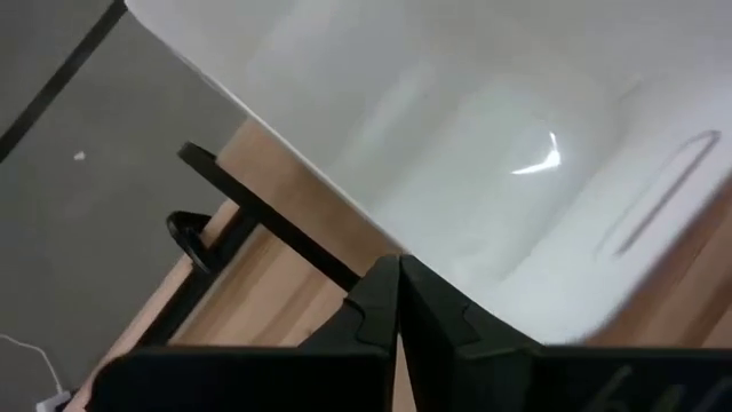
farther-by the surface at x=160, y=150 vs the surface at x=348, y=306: 1113 millimetres
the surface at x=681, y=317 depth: 343 millimetres
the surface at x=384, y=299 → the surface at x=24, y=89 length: 1720 millimetres
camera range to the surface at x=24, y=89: 1254 millimetres
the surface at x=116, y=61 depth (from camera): 1243 millimetres
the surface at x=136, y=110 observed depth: 1213 millimetres
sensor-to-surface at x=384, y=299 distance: 75 millimetres
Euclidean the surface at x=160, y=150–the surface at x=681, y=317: 1311 millimetres
